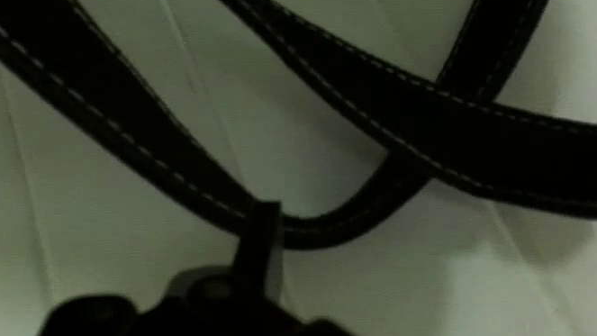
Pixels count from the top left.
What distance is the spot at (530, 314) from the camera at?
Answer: 22.2 centimetres
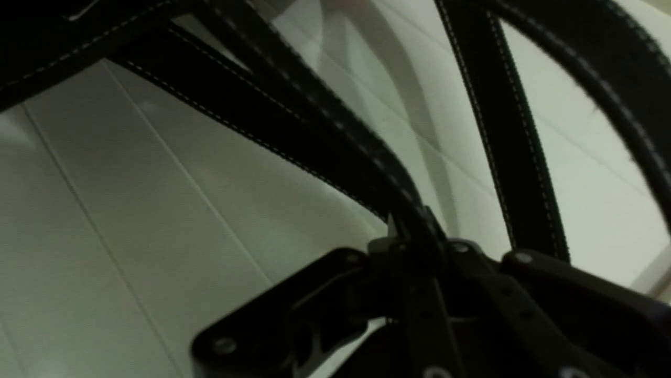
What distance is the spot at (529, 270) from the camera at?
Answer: 11.4 centimetres
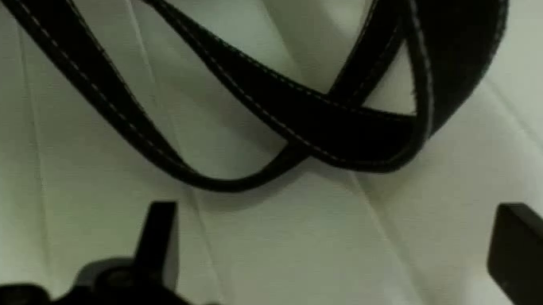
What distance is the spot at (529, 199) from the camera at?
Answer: 27.9 centimetres
